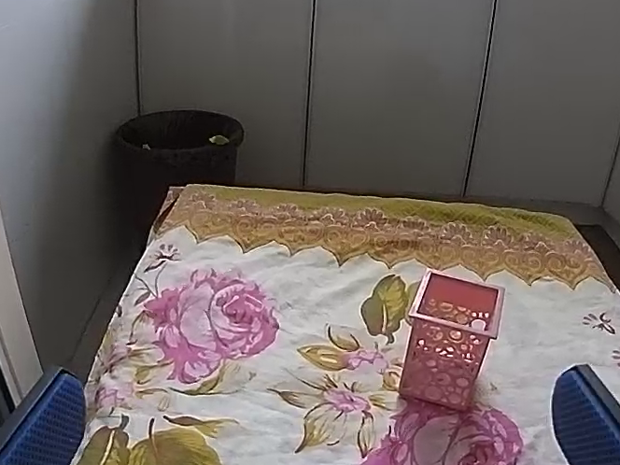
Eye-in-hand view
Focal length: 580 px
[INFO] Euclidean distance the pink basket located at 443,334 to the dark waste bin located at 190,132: 35.4 inches
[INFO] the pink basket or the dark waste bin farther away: The dark waste bin
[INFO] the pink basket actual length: 4.6 inches
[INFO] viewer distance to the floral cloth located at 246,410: 19.2 inches
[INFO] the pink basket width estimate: 2.7 inches
